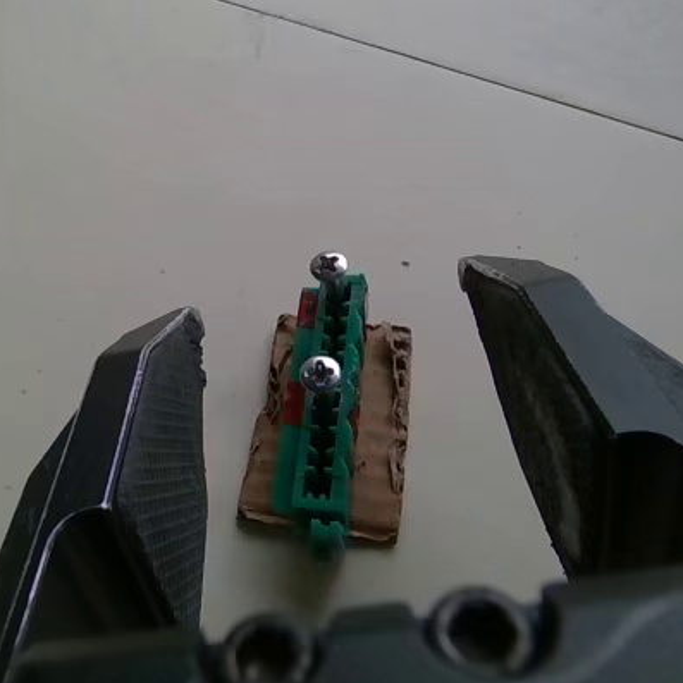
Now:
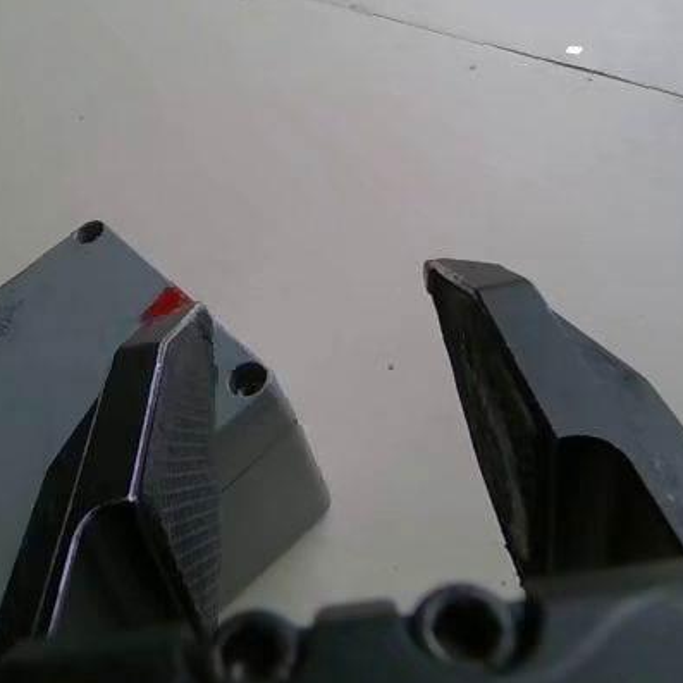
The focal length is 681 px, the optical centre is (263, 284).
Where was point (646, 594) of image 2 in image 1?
on the gripper
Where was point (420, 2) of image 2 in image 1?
out of view
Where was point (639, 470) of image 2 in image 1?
on the gripper
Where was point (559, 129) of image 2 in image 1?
out of view
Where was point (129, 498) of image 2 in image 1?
on the gripper
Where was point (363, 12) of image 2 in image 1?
out of view
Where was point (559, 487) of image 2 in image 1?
on the gripper
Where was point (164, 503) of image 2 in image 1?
on the gripper
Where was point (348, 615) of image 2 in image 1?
on the gripper
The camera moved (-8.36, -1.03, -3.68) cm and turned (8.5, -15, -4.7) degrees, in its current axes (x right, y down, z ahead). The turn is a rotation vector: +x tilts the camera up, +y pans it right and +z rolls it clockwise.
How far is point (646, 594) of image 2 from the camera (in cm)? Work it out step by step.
Same point in image 1: it moves with the camera, so can't triangulate
Depth ≈ 4.7 cm
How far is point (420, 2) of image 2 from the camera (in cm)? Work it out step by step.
Same point in image 1: out of view, so can't triangulate
Depth ≈ 31.4 cm
